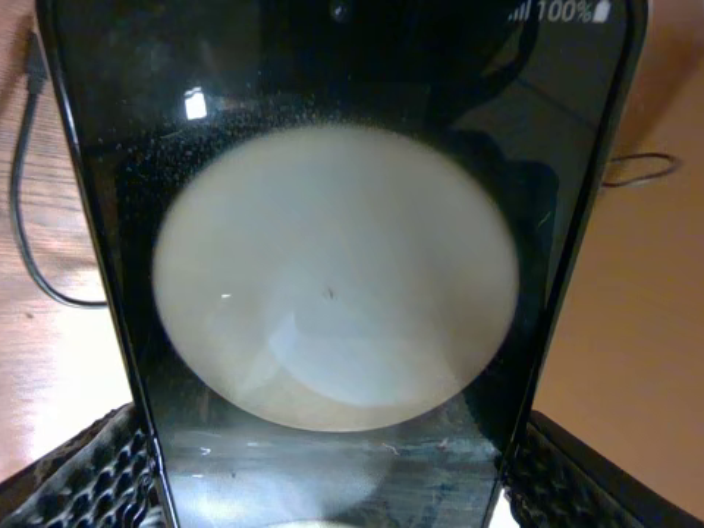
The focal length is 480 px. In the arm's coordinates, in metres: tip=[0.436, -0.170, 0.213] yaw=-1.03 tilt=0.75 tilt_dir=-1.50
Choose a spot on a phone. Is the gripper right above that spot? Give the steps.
Phone: at (341, 151)
Going straight down, the gripper lands at: (334, 433)
Error right in the image ≈ 0.010 m
Error up in the image ≈ 0.054 m
Image right, in the arm's axes = (cos(yaw), sin(yaw)) = (cos(-1.03), sin(-1.03)) = (0.515, -0.857)
Image up, in the arm's axes = (-sin(yaw), cos(yaw)) = (0.857, 0.515)
Move = error right × image right + error up × image up = 0.010 × (0.515, -0.857) + 0.054 × (0.857, 0.515) = (0.051, 0.019) m
Goal = tip + move = (0.436, -0.170) + (0.051, 0.019) = (0.487, -0.151) m
Distance to move = √(0.051² + 0.019²) = 0.054 m
Lined up (within 0.02 m)? 0.054 ≥ 0.02, so no
